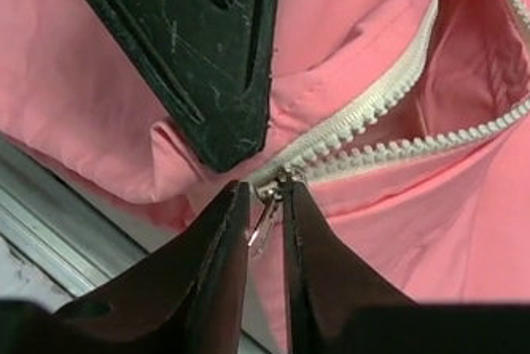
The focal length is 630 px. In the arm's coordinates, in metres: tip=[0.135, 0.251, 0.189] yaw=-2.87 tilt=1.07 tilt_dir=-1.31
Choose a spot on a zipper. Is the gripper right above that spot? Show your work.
Zipper: pixel (317, 158)
Where the gripper would land: (266, 199)
Error right in the image ≈ 0.013 m
Error up in the image ≈ 0.011 m
Image right, in the arm's axes = (cos(yaw), sin(yaw)) = (cos(-2.87), sin(-2.87)) = (-0.963, -0.268)
Image up, in the arm's axes = (-sin(yaw), cos(yaw)) = (0.268, -0.963)
Move = error right × image right + error up × image up = 0.013 × (-0.963, -0.268) + 0.011 × (0.268, -0.963) = (-0.010, -0.014) m
Target = tip + move = (0.135, 0.251) + (-0.010, -0.014) = (0.125, 0.237) m
Length of the move = √((-0.010)² + (-0.014)²) = 0.017 m
Lined up (within 0.02 m)? 0.017 < 0.02, so yes
